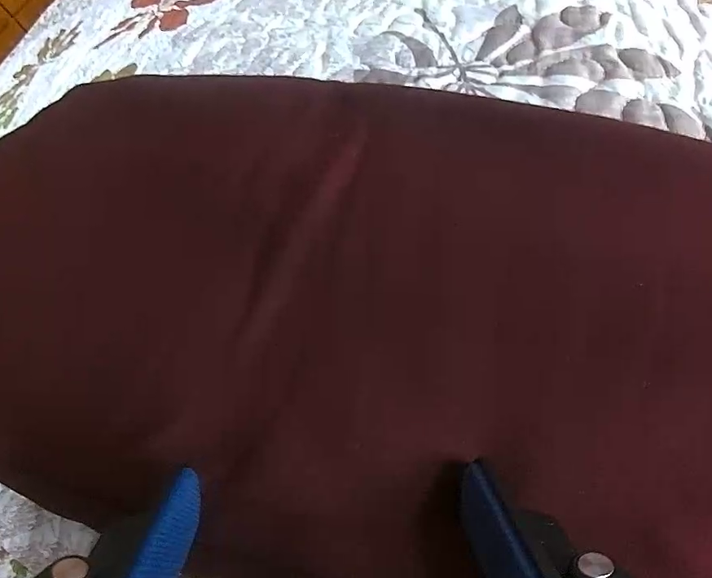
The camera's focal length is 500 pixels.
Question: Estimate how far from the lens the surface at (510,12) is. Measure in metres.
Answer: 0.201m.

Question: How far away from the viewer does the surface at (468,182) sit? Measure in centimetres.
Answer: 14.3cm.

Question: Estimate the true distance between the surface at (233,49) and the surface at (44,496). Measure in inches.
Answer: 9.5in.

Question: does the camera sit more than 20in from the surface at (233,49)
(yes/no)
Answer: No.

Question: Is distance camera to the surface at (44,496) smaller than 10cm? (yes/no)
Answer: No.

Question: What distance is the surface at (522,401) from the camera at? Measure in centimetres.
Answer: 11.3cm.

